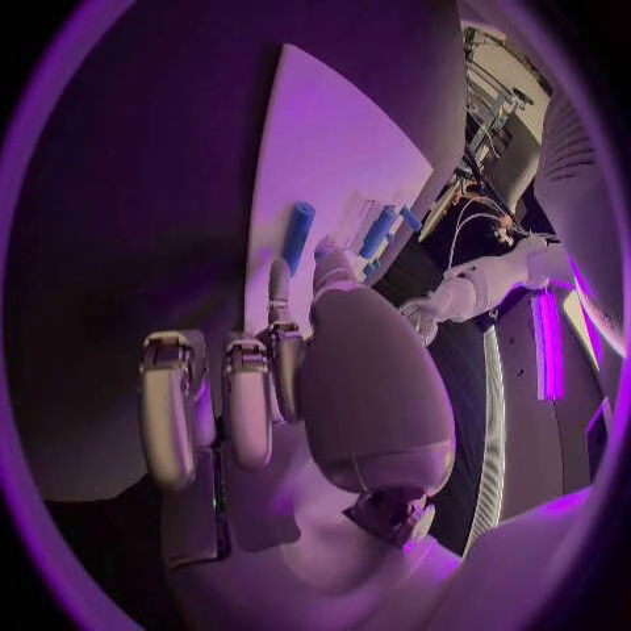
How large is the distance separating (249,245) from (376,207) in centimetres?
13.8

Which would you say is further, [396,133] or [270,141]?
[396,133]

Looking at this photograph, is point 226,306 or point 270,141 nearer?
point 270,141

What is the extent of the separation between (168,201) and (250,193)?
0.04m

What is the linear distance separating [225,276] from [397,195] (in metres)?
0.26

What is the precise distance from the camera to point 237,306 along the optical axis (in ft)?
0.49

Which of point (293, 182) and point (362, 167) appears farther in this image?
point (362, 167)

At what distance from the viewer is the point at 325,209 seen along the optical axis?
5.61 inches

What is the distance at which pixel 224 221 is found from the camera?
89 millimetres

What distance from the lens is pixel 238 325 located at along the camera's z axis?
16.7cm

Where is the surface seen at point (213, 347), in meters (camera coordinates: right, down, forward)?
(-0.097, 0.026, 0.160)

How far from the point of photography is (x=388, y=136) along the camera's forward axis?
0.12m

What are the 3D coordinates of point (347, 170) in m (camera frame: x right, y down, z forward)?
(0.031, -0.096, 0.126)

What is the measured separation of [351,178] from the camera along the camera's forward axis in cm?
13.6

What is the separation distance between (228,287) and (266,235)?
4.3cm

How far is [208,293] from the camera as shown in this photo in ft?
0.38

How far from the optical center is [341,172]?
123mm

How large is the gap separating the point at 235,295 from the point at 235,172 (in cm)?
8.1

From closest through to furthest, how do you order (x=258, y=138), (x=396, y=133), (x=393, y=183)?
(x=258, y=138)
(x=396, y=133)
(x=393, y=183)

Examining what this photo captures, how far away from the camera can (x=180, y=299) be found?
0.10m

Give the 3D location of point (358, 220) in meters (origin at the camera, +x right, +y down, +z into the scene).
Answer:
(0.049, -0.079, 0.170)

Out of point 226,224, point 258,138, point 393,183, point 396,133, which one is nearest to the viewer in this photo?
point 258,138

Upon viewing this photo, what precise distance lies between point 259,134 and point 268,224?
0.156 ft
